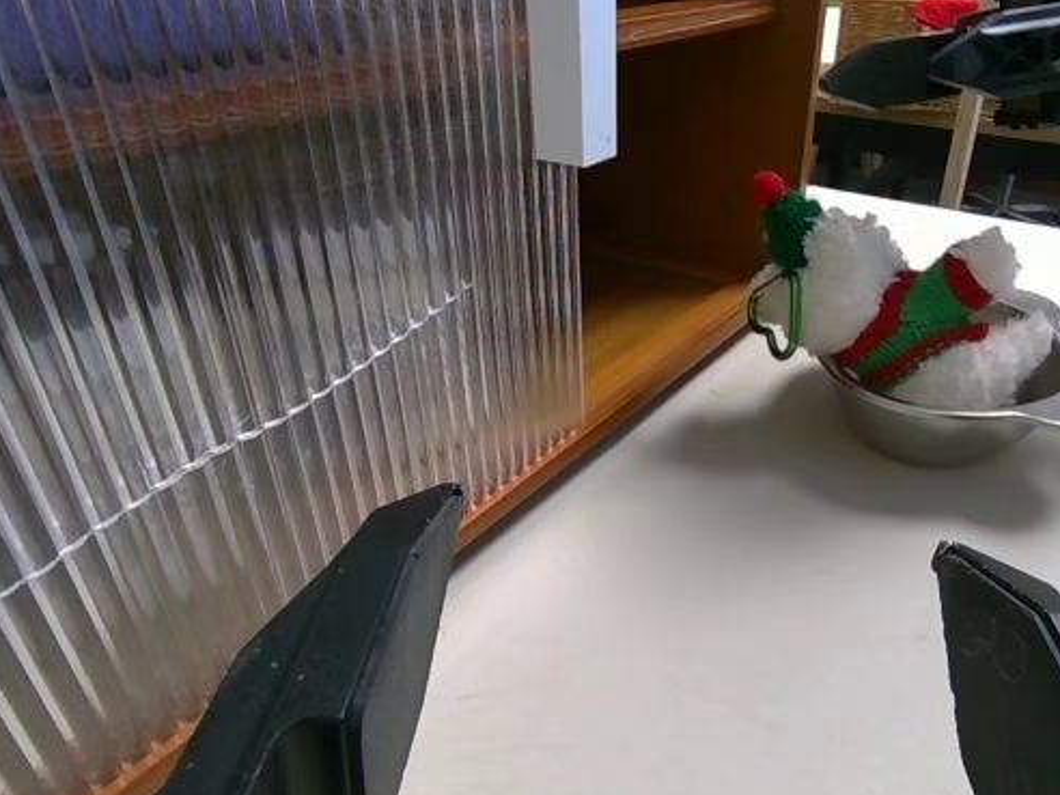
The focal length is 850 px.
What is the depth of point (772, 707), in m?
0.264
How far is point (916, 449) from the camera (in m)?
0.364
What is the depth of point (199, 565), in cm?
21.6
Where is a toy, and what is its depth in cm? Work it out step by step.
Pixel: (912, 335)
Edge pixels: (766, 269), (1050, 338)
Apparent span = sqrt((1050 - 766)^2 + (338 - 269)^2) = 292 px
Physical span ≈ 12.5 cm
Depth = focal length * physical span / apparent span = 850 * 12.5 / 292 = 36.4 cm
